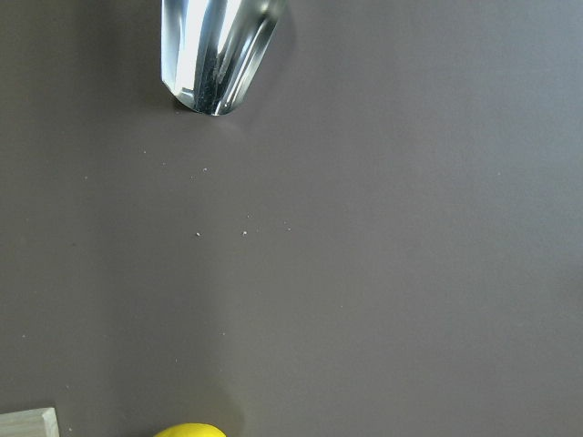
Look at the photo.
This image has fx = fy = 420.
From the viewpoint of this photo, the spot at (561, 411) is 14.0 in away.
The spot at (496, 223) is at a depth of 14.1 in.
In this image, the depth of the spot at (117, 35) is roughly 14.2 in.
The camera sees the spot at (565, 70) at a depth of 14.1 in.
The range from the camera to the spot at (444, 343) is 14.1 in.
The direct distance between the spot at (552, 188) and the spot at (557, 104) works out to 2.9 in.
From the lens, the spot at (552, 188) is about 14.1 in away.
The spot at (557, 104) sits 14.1 in from the camera.
